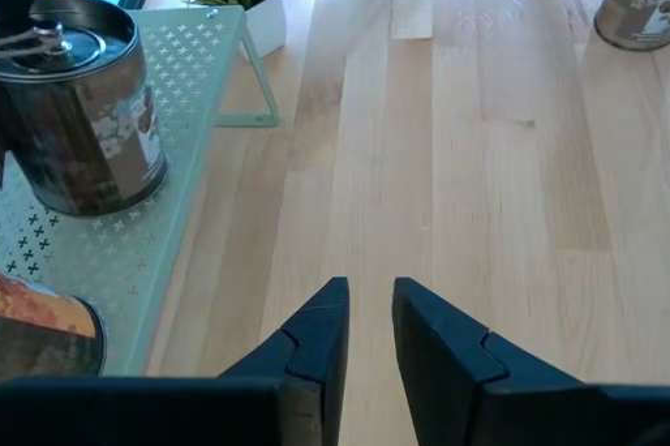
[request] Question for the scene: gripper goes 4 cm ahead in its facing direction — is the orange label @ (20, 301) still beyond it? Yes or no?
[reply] yes
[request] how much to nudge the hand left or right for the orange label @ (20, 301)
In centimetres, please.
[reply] left: 14.4 cm
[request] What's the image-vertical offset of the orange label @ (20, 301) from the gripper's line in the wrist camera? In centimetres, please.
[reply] down: 3.8 cm
